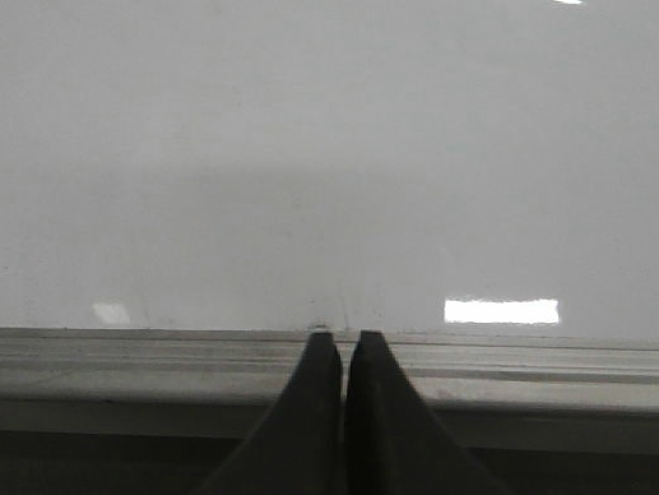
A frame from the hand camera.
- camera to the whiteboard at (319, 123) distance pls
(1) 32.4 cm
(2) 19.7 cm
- (2) 19.7 cm
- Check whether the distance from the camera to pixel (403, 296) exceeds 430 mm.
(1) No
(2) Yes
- (1) No
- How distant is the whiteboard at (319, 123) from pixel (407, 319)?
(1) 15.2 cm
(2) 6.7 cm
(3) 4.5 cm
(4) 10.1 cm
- (2) 6.7 cm
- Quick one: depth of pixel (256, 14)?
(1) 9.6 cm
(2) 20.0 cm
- (2) 20.0 cm
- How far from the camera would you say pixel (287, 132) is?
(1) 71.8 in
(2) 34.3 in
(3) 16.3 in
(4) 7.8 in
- (4) 7.8 in
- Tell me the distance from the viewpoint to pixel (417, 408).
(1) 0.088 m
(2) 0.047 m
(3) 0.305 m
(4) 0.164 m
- (1) 0.088 m
